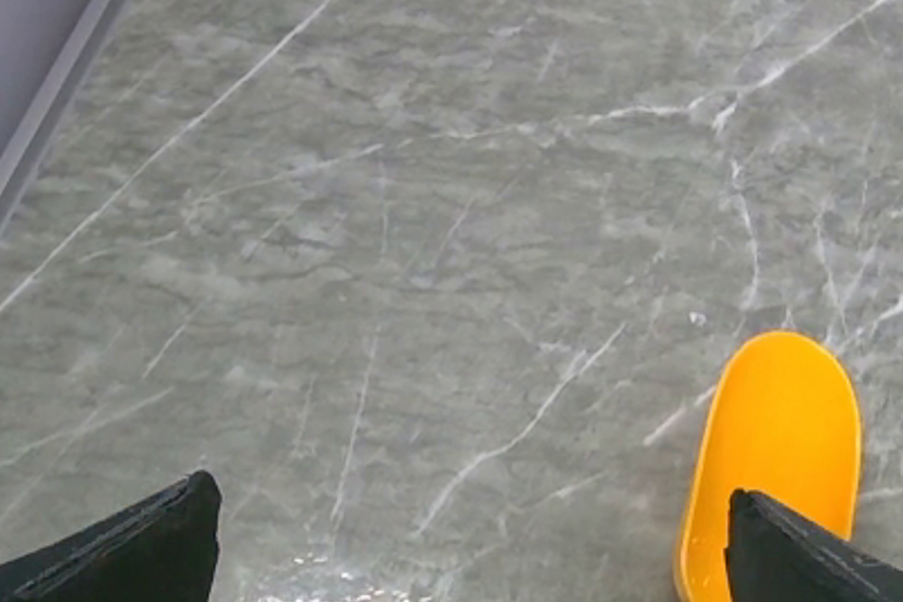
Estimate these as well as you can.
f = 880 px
Say whether the arm needs to shift left or right to align with the yellow scoop at (782, 430).
right

How far is the yellow scoop at (782, 430) beyond where the jaws currently end, along the gripper axis? (Unit: m) Leave out the unit.
0.116

